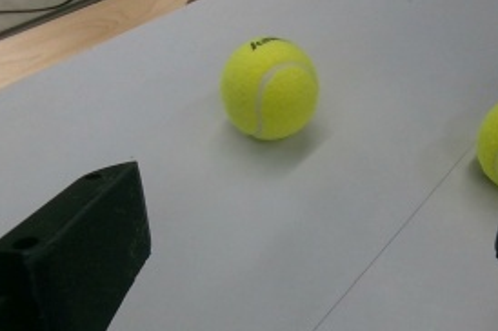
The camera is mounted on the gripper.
The tennis ball at (269, 84) is roughly 0.06 m across.
